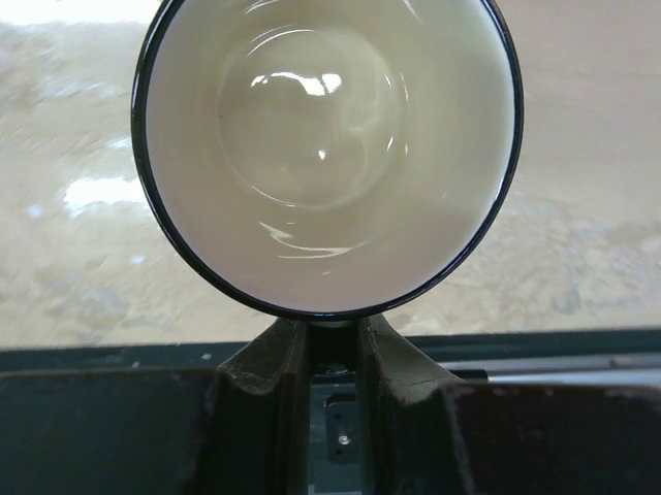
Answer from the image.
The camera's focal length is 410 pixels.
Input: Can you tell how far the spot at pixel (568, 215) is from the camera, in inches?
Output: 10.7
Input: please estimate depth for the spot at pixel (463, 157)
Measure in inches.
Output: 4.3
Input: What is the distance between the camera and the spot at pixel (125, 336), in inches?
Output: 12.0
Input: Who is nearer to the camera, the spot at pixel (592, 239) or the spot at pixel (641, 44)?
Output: spot at pixel (641, 44)
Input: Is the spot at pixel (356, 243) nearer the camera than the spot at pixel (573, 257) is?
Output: Yes
